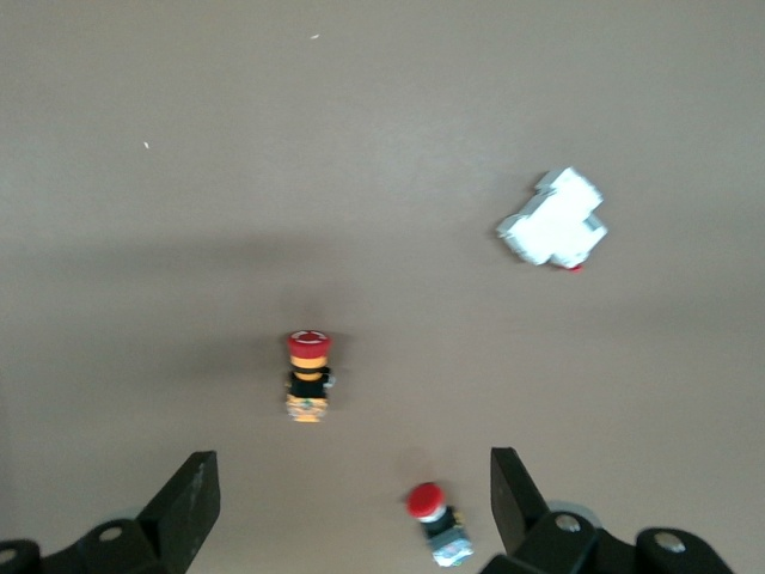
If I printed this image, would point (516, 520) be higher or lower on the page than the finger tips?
Point (516, 520) is lower in the image.
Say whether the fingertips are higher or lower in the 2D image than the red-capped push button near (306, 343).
The fingertips are lower in the 2D image.
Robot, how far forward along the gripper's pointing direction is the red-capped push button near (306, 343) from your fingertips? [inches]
9.2 inches from the fingertips.
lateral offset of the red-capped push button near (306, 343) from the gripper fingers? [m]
0.054 metres to the left to line up with the red-capped push button near (306, 343).
